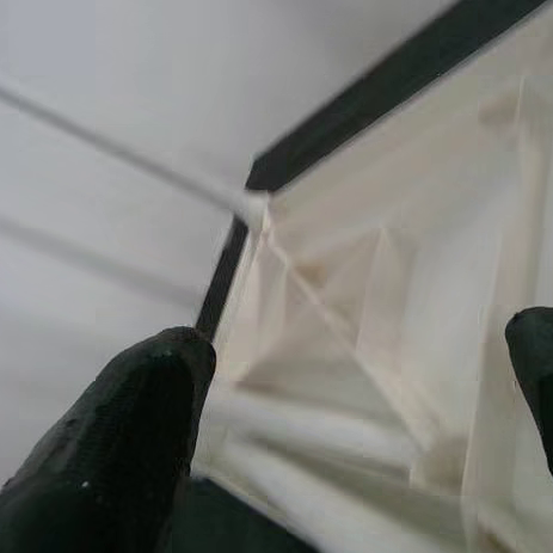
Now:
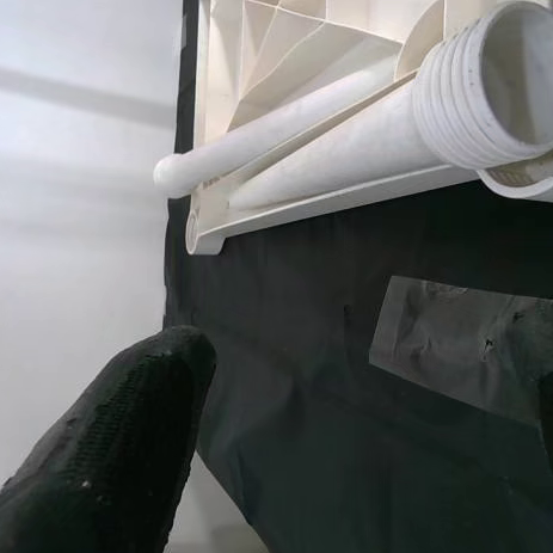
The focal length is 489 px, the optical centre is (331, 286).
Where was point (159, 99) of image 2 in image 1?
[186, 284]
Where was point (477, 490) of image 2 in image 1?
out of view
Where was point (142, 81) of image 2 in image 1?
[177, 265]
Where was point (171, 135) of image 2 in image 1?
[189, 318]
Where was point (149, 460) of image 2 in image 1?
on the gripper
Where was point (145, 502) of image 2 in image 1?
on the gripper
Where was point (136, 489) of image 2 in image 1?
on the gripper
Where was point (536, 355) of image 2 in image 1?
on the gripper
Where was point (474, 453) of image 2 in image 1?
out of view
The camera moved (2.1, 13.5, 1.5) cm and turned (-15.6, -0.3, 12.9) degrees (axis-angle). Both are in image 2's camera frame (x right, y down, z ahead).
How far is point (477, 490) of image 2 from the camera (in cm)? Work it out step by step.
Same point in image 1: out of view, so can't triangulate
Depth by eye ~ 23.9 cm
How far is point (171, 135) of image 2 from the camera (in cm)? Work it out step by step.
Same point in image 1: (189, 318)
Lens distortion: small
With the camera's turn undone = (189, 318) rotated by (15.6, 0.3, -12.9) degrees = (186, 216)
Disparity in y = 216 - 135 = 81 px
Pixels from centre = 216 - 286 = -70 px
Depth = (focal length * move down - pixels from centre * move ahead) / disparity = (489 * 13.5 - (-70) * 1.5) / 81 = (6601.5 - (-105)) / 81 = 6706.5 / 81 = 82.8 cm
